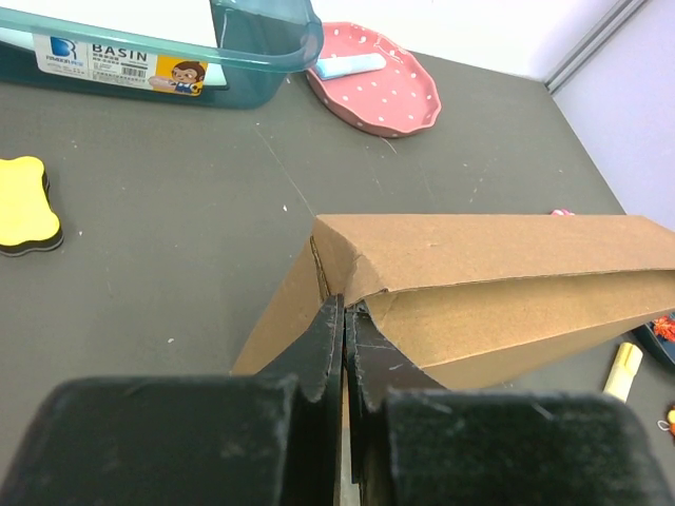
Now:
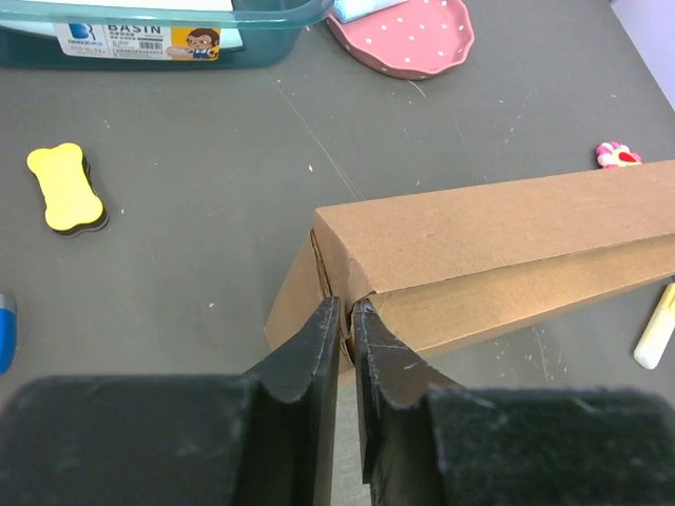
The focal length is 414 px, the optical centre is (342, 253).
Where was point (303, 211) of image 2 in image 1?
[275, 249]
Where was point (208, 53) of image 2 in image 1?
[191, 87]
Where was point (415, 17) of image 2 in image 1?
[387, 83]
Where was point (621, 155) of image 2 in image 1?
hidden
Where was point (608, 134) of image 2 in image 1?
[558, 203]
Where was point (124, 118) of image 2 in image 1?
[95, 140]
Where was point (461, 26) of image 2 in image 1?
[429, 96]
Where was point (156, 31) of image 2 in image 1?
[142, 58]
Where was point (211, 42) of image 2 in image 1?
[196, 77]
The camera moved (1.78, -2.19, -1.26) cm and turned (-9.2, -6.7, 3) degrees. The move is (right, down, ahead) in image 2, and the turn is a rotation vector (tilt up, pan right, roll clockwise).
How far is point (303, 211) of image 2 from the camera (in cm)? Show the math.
Same point in image 1: (275, 249)
Lens distortion: small
With the camera's turn undone = (275, 249) rotated by (9.2, 6.7, -3) degrees = (322, 185)
Disparity in y = 185 - 211 = -26 px
Pixels from centre = 185 - 253 = -68 px
Depth = (focal length * move down - pixels from centre * move ahead) / disparity = (414 * (-2.19) - (-68) * (-1.26)) / (-26) = (-906.66 - 85.68) / (-26) = -992.34 / (-26) = 38.2 cm
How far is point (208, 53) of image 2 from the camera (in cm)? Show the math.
Same point in image 1: (191, 87)
Lens distortion: small
With the camera's turn undone = (191, 87) rotated by (9.2, 6.7, -3) degrees = (224, 20)
Disparity in y = 20 - 53 = -33 px
Pixels from centre = 20 - 253 = -233 px
Depth = (focal length * move down - pixels from centre * move ahead) / disparity = (414 * (-2.19) - (-233) * (-1.26)) / (-33) = (-906.66 - 293.58) / (-33) = -1200.24 / (-33) = 36.4 cm
